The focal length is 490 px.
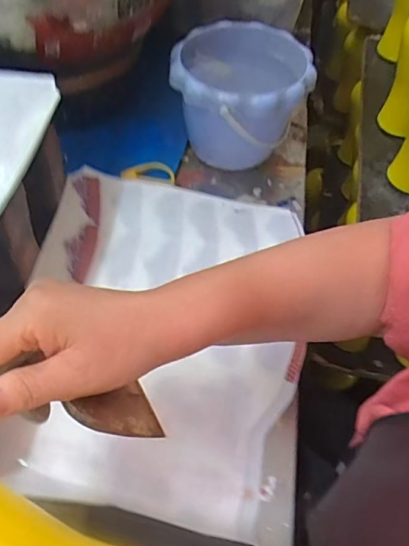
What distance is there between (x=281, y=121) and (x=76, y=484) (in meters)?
0.424

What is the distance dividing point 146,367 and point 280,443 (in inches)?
7.63

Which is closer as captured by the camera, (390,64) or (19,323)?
(19,323)

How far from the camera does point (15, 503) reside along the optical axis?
246mm

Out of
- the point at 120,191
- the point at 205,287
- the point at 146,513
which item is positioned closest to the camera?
the point at 205,287

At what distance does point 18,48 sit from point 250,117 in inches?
9.51

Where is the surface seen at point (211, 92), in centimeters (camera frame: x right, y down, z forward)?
(0.6, -18.2, 52.5)

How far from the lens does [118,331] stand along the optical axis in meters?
0.262

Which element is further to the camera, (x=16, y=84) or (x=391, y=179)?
(x=391, y=179)

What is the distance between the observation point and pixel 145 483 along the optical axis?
1.218 feet

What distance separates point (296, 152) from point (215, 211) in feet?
0.528

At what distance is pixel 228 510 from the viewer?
37.1 cm

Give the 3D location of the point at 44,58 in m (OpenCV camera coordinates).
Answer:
(-0.168, -0.222, 0.530)

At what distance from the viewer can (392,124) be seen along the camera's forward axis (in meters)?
0.858

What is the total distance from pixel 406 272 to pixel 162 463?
0.766 feet

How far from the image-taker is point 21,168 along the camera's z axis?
41.8 cm

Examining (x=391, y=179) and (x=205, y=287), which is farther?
(x=391, y=179)

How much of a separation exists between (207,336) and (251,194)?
34.0 cm

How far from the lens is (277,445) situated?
0.410m

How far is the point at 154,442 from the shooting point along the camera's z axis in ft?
1.270

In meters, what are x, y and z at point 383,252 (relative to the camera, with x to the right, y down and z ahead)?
(0.128, -0.013, 0.366)

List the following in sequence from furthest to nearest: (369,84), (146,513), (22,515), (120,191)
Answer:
(369,84)
(120,191)
(146,513)
(22,515)

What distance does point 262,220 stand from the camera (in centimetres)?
58.1
